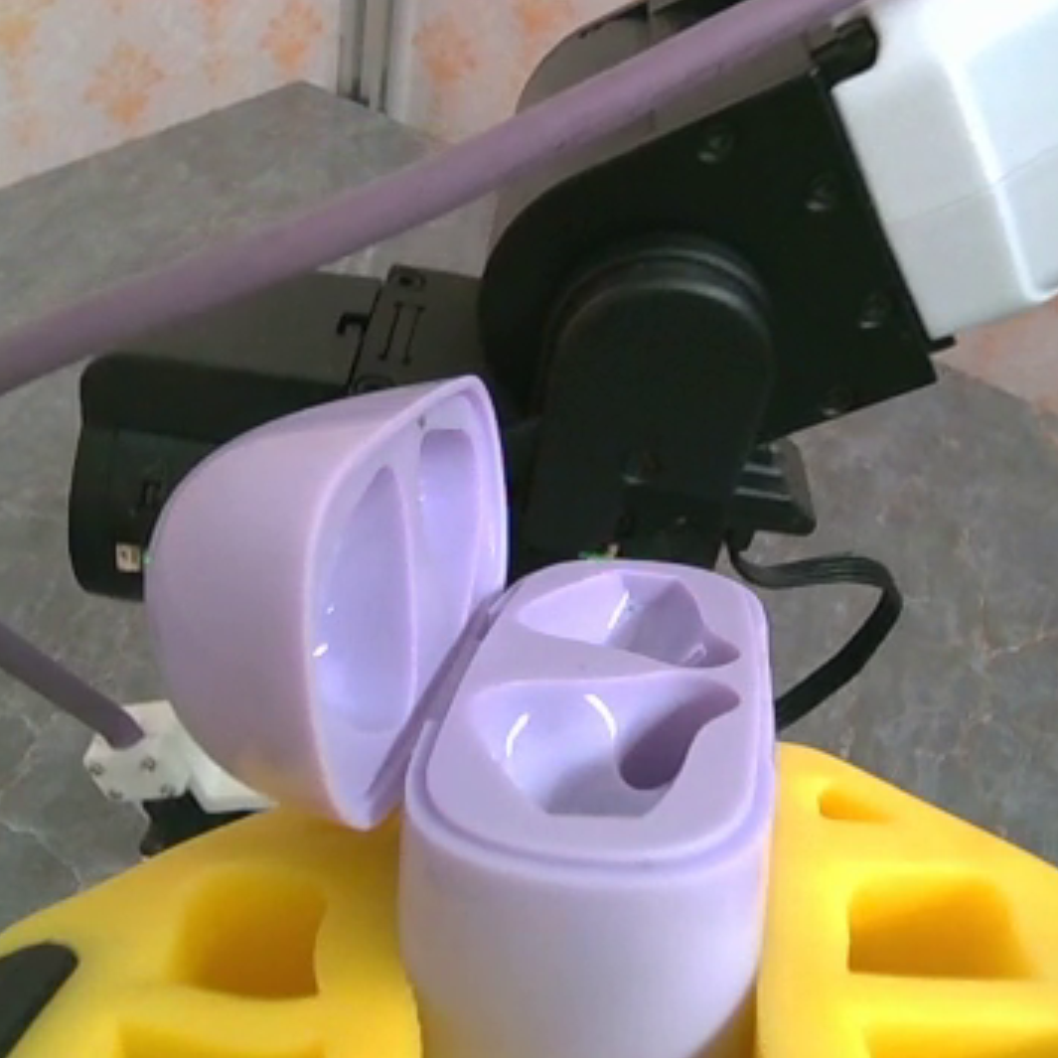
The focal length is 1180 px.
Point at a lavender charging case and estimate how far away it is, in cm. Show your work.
Position in the image: (567, 728)
Endpoints: (199, 742), (771, 735)
Apparent size = sqrt((771 - 199)^2 + (742 - 735)^2) = 572 px
True size: about 3.3 cm
Depth = focal length * true size / apparent size = 1180 * 3.3 / 572 = 6.8 cm
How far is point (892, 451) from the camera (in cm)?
59.9
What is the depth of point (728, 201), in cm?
16.9
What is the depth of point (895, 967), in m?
0.07
